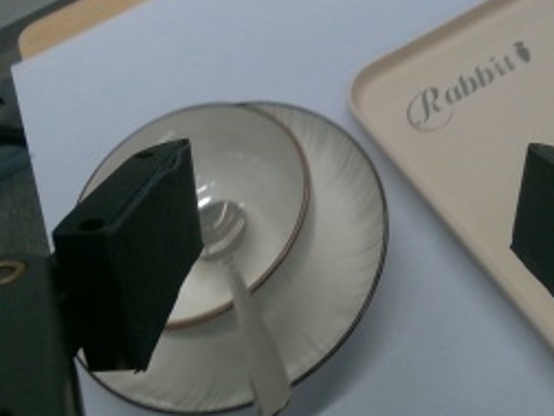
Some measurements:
Check whether the surface at column 330, row 34 lies at a greater depth than the surface at column 385, row 241. Reply YES or NO. Answer: YES.
Check whether the surface at column 271, row 3 lies at a greater depth than the surface at column 524, row 9. Reply YES or NO. Answer: YES.
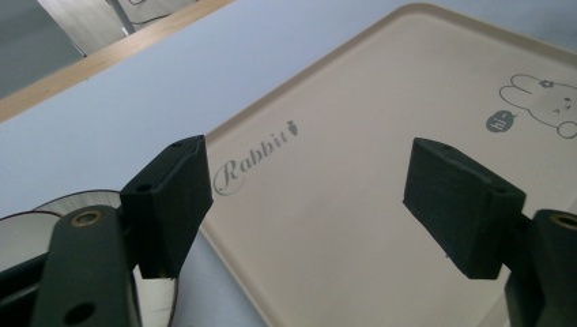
Check whether the surface at column 27, row 162 lies at a greater depth than the surface at column 400, row 245. Reply YES or NO. Answer: YES.
Check whether the surface at column 125, row 75 lies at a greater depth than the surface at column 466, row 53. Reply YES or NO. Answer: YES.
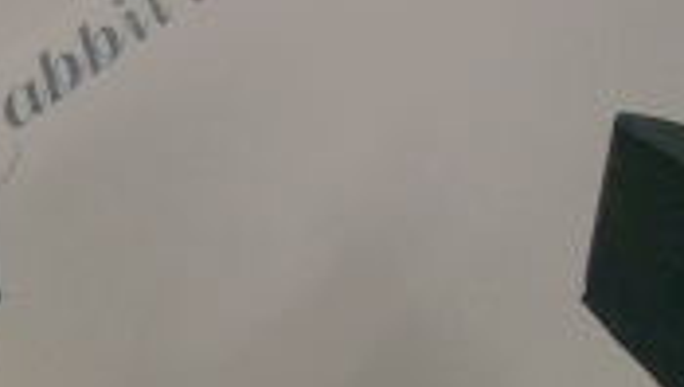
Check whether the surface at column 674, row 248 lies at a greater depth than the surface at column 189, row 134. Reply YES or NO. Answer: NO.
Check whether the surface at column 615, row 209 lies at a greater depth than the surface at column 197, row 369. Reply YES or NO. Answer: NO.
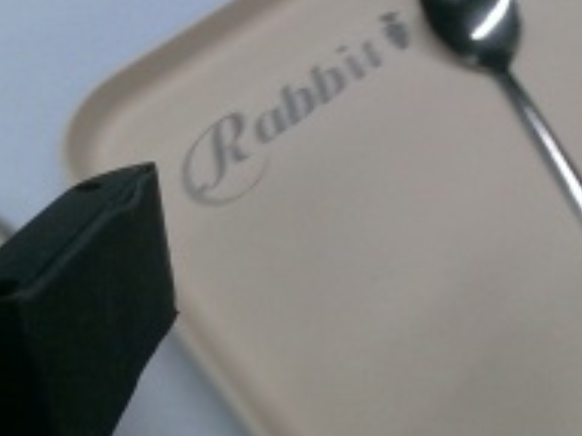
Check whether the surface at column 425, row 218 lies at a greater depth than the surface at column 80, row 324. Reply YES or NO. Answer: YES.
Check whether the surface at column 312, row 38 lies at a greater depth than the surface at column 507, row 175. Reply YES or NO. Answer: YES.
